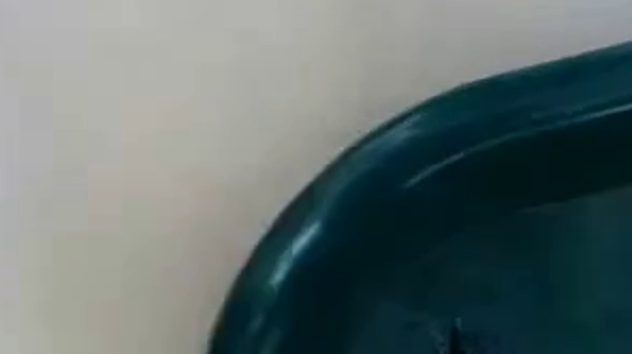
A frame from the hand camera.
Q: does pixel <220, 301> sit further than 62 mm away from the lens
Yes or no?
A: yes
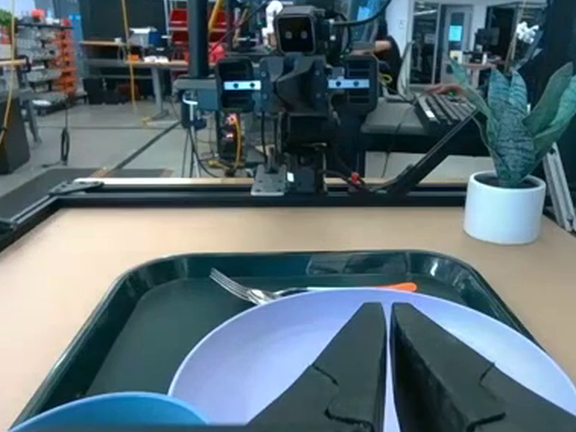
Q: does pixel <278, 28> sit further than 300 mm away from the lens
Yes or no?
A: yes
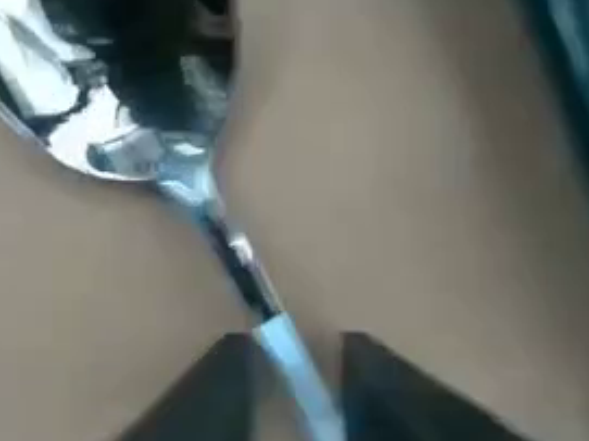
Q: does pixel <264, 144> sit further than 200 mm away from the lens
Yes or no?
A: no
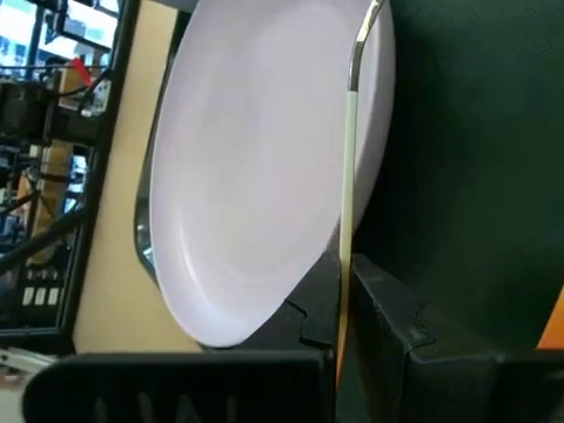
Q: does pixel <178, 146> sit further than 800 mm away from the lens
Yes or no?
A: no
